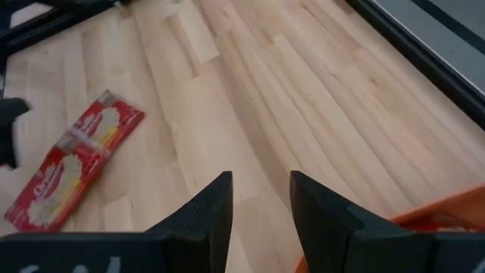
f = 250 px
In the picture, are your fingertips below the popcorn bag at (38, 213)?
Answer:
no
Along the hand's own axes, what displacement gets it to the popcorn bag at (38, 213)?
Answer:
12.8 inches to the left, 7.3 inches down, 8.5 inches forward
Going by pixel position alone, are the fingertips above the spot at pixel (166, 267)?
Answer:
yes
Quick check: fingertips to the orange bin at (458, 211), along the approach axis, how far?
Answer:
~4.2 inches
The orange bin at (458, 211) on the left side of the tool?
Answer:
no
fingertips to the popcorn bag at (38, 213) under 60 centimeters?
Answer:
yes
